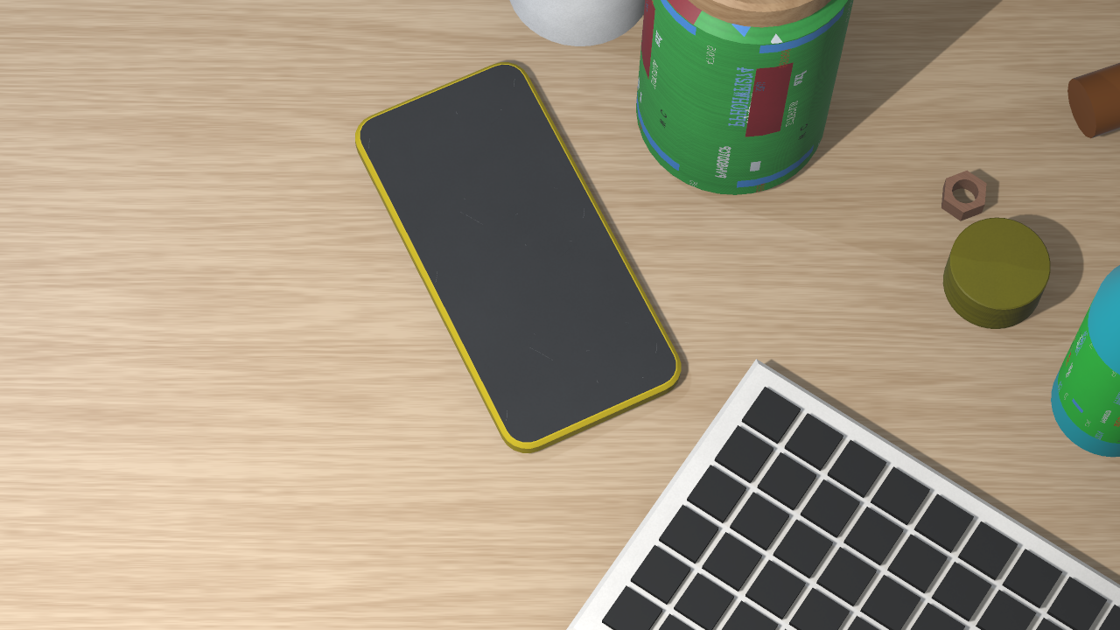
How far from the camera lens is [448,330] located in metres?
1.077

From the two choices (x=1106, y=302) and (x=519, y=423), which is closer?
(x=1106, y=302)

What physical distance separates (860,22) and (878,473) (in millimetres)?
201

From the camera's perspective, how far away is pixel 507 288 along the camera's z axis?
1079 mm

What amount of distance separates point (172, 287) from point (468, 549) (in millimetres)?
158

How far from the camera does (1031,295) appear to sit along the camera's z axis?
3.503ft

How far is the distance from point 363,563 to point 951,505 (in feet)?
0.722

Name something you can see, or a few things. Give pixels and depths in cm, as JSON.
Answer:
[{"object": "phone", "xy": [517, 257], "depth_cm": 108.4}, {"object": "nut", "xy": [966, 184], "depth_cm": 110.3}]

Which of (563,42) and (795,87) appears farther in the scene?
(563,42)

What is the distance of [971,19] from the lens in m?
1.137

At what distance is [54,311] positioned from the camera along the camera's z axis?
3.549ft

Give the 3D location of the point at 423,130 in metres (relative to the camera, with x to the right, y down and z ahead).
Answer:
(-0.054, -0.073, 1.105)

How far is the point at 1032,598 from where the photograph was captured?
1025mm

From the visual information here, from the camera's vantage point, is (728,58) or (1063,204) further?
(1063,204)

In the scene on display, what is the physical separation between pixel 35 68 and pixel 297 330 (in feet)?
0.517

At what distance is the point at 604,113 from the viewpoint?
111.8cm

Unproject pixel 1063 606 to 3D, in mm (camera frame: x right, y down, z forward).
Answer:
(185, 107, 1023)

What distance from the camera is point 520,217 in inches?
42.95
